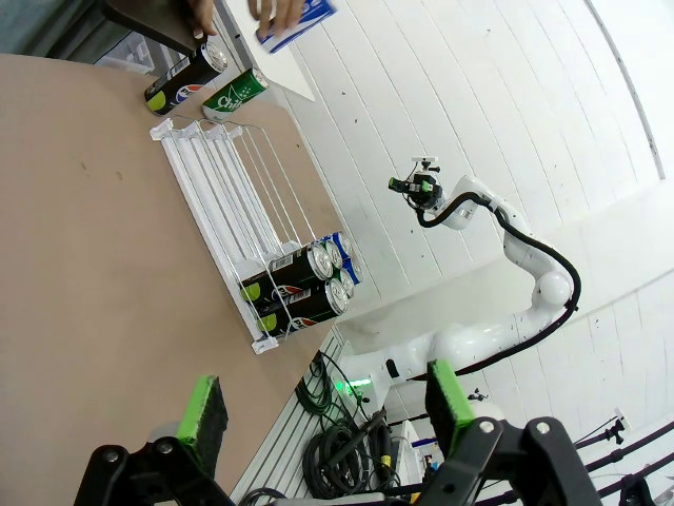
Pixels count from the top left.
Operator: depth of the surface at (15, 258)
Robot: The depth is 26.1 cm.
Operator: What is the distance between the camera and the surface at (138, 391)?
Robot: It's roughly 34.3 cm from the lens.
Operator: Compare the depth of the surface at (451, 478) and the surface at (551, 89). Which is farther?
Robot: Probably the surface at (551, 89).
